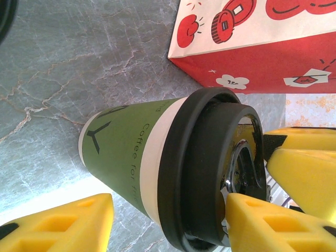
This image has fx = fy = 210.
<question>alignment move for the dark olive cup at 126,152?
Options: 2.1 centimeters right, 1.6 centimeters up | 2.1 centimeters left, 1.6 centimeters up</question>
<answer>2.1 centimeters left, 1.6 centimeters up</answer>
<question>depth of the dark olive cup at 126,152
Options: 19.9 centimeters | 38.8 centimeters | 10.2 centimeters</question>
<answer>10.2 centimeters</answer>
